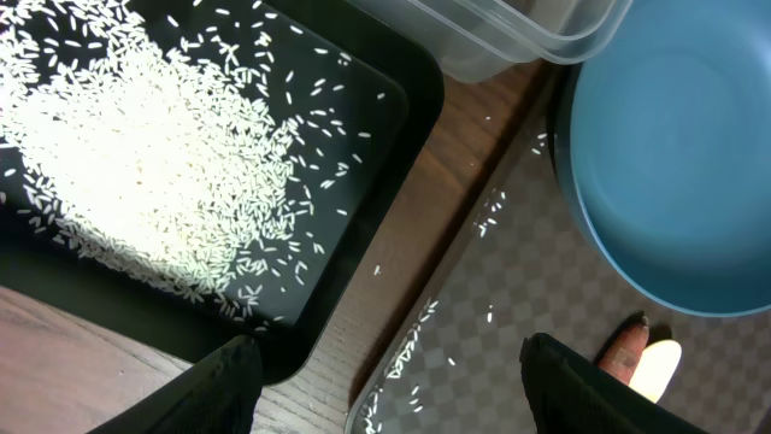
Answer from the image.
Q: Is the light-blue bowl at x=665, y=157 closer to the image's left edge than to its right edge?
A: no
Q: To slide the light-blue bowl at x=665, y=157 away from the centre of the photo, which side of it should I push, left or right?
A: left
